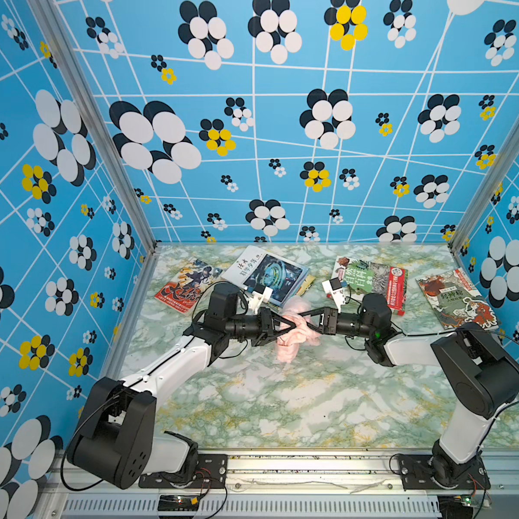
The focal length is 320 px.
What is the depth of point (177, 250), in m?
1.209
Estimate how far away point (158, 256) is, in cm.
120.8
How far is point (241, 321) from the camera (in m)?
0.721
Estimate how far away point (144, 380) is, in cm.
47.9
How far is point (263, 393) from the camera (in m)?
0.873
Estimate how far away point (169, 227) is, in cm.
120.3
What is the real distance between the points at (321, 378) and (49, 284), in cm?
72.2
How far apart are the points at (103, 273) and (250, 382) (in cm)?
55.4
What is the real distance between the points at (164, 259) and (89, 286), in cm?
31.8
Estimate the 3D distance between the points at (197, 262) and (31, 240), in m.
0.509
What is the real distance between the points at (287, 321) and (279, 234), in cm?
53.8
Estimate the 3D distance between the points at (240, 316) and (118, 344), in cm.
52.9
